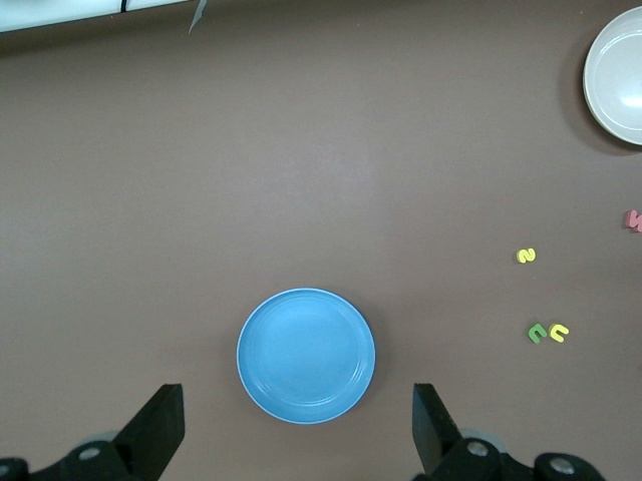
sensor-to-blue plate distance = 57.2cm.
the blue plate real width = 19.8cm.
